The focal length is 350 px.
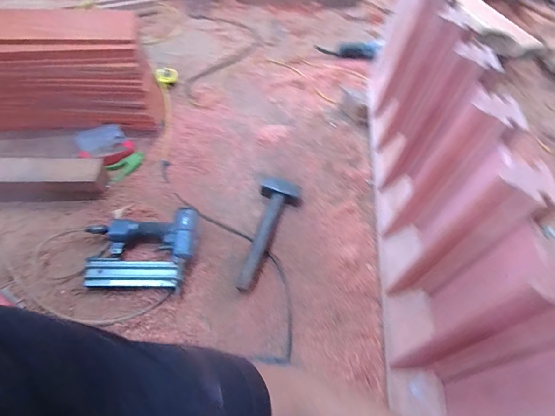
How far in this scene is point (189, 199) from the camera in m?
0.96

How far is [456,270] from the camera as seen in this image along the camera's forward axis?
544mm

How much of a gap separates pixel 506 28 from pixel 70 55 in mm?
1454

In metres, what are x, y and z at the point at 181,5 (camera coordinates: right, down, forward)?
(-0.445, -0.938, 1.599)

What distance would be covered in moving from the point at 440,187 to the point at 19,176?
99.2 centimetres

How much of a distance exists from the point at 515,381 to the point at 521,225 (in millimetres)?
184

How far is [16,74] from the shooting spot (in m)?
0.91

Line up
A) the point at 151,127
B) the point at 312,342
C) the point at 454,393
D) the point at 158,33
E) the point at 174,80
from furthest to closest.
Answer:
the point at 158,33, the point at 174,80, the point at 151,127, the point at 312,342, the point at 454,393

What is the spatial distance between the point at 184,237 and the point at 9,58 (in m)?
0.65

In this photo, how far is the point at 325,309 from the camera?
2.608 ft

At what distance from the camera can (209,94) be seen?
1240 mm

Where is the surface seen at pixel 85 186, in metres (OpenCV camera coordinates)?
(-0.505, -0.056, 0.910)

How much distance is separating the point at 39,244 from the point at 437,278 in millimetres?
882

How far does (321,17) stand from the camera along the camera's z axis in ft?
5.32

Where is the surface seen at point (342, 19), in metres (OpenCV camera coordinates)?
(0.306, -0.891, 1.632)

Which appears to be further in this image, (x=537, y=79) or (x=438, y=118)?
(x=537, y=79)

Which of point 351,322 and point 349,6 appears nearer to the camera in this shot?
point 351,322

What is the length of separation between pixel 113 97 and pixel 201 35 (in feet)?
1.99

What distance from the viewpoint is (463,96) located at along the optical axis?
607mm

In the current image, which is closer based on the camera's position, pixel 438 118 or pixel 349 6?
pixel 438 118

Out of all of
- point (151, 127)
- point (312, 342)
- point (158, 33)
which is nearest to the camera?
point (312, 342)

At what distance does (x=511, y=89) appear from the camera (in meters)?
1.35

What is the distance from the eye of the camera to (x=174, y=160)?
1037 millimetres
